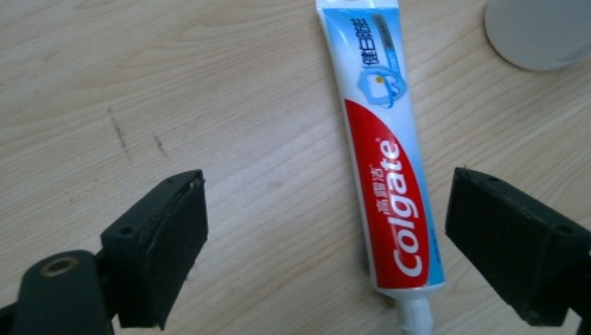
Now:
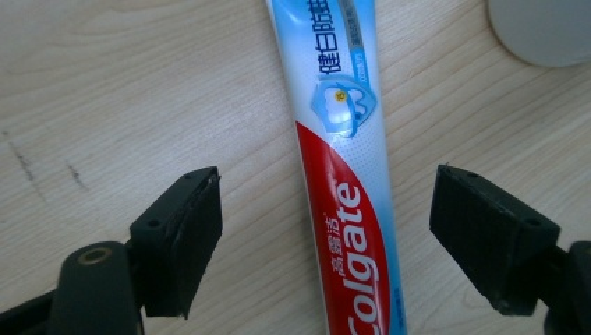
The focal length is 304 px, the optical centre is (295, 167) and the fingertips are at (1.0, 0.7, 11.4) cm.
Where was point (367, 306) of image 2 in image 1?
[409, 239]
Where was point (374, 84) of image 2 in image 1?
[403, 74]
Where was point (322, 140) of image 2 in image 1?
[367, 109]
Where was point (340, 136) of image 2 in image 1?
[381, 107]
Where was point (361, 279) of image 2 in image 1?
[404, 216]
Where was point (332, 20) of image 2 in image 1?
[370, 30]
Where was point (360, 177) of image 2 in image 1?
[398, 137]
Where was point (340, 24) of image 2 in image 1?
[376, 33]
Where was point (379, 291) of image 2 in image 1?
[419, 227]
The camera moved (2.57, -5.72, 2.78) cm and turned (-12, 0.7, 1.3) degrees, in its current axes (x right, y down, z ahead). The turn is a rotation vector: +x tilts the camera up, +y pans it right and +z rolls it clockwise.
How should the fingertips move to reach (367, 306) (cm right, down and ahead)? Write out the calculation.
In image 1: (409, 239)
Lens distortion: small
Without the rotation = (409, 239) rotated by (12, -0.7, -1.3) degrees = (403, 171)
Shift in y = 171 − 306 = -135 px
Pixels from centre = 171 − 167 = 4 px
Depth = (focal length × move down − pixels from centre × move ahead) / shift = (304 × (-5.72) − 4 × 2.78) / (-135) = (-1738.88 − 11.12) / (-135) = -1750 / (-135) = 13.0 cm
Right of the camera = (x − centre x) × depth / focal length = (367 − 295) × 13.0 / 304 = 3.1 cm
Down from the camera = (y − centre y) × depth / focal length = (306 − 167) × 13.0 / 304 = 5.9 cm
Offset = (right, down, depth) − fingertips = (3.1, 5.9, 13.0) − (1.0, 0.7, 11.4) = (2.1, 5.2, 1.6) cm
Between the fingers? no
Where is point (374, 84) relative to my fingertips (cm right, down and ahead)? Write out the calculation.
In image 1: (403, 74)
Lens distortion: small
Without the rotation = (403, 74) rotated by (12, -0.7, -1.3) degrees = (406, -4)
Shift in y = -4 − 84 = -88 px
Pixels from centre = -4 − 167 = -171 px
Depth = (focal length × move down − pixels from centre × move ahead) / shift = (304 × (-5.72) − (-171) × 2.78) / (-88) = (-1738.88 − (-475.38)) / (-88) = -1263.5 / (-88) = 14.4 cm
Right of the camera = (x − centre x) × depth / focal length = (374 − 295) × 14.4 / 304 = 3.7 cm
Down from the camera = (y − centre y) × depth / focal length = (84 − 167) × 14.4 / 304 = -3.9 cm
Offset = (right, down, depth) − fingertips = (3.7, -3.9, 14.4) − (1.0, 0.7, 11.4) = (2.7, -4.6, 3.0) cm
Between the fingers? no
